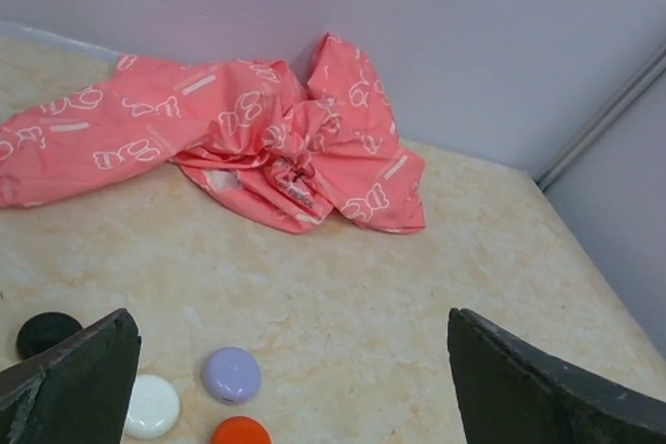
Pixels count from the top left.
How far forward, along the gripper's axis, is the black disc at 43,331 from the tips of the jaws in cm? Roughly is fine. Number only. 12
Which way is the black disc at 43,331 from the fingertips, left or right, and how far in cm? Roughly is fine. 19 left
